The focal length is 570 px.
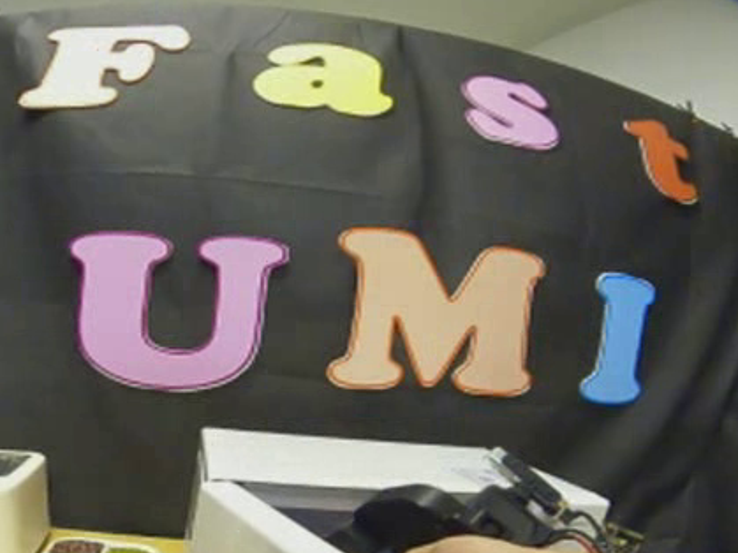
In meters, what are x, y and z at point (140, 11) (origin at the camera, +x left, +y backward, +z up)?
(0.326, -0.834, 0.549)

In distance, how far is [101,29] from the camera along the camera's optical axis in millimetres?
812

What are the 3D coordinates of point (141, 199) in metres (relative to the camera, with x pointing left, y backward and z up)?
(0.321, -0.780, 0.138)

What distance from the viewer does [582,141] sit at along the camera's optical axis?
1.019 metres

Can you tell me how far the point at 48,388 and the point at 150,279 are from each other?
0.241 meters

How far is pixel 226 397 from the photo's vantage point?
768mm

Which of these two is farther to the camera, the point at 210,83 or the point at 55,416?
the point at 210,83

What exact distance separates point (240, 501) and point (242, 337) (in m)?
0.434

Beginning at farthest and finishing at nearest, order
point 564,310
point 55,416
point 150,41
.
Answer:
point 564,310 → point 150,41 → point 55,416

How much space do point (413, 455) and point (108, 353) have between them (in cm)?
45.7

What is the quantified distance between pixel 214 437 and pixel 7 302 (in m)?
0.397

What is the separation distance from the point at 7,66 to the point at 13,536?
2.768ft

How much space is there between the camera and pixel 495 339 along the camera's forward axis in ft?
2.959

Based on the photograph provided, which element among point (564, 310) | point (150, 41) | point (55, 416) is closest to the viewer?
point (55, 416)

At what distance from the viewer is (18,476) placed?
0.509 m

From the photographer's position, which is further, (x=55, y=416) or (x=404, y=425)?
(x=404, y=425)

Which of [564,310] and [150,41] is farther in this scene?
[564,310]

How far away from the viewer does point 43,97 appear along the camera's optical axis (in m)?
0.769

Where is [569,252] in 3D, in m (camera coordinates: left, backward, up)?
(-0.361, -0.964, 0.066)

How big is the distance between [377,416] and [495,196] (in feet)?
1.490

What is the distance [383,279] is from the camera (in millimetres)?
855

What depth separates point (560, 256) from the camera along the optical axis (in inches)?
37.70

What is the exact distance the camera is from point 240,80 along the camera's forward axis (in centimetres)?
85.0
